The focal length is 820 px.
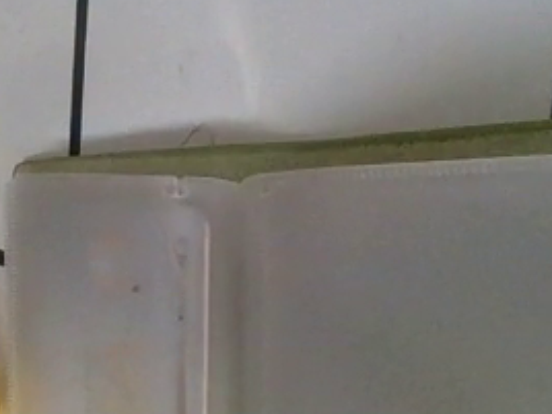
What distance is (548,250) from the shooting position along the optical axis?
0.309ft

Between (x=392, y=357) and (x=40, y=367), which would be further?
(x=40, y=367)

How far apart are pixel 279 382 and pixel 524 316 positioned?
0.124 feet

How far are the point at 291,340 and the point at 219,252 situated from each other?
0.02 metres

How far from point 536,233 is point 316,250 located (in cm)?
3.0

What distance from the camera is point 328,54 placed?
0.13 meters

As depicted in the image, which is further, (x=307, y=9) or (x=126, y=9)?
(x=126, y=9)

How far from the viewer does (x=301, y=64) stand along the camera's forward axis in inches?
5.10

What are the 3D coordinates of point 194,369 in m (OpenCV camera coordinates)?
(-0.013, 0.026, 0.129)

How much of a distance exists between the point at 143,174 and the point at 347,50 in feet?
0.13

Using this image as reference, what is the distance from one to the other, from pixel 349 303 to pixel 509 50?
0.04 m

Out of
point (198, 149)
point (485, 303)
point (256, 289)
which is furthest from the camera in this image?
point (198, 149)

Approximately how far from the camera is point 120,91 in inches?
6.24

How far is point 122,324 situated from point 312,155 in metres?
0.04

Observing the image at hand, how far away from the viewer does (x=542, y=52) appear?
0.347 ft

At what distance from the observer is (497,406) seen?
97 mm

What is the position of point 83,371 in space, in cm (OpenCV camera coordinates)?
(-3.6, 3.1, 14.9)

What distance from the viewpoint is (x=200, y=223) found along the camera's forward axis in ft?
0.42

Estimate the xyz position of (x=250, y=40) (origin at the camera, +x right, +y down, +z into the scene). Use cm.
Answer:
(-0.5, -2.7, 13.7)

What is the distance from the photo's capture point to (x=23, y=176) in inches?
6.71

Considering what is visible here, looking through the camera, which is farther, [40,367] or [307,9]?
[40,367]

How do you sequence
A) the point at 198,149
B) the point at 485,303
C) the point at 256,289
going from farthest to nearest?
the point at 198,149, the point at 256,289, the point at 485,303

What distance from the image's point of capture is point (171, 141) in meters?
0.15
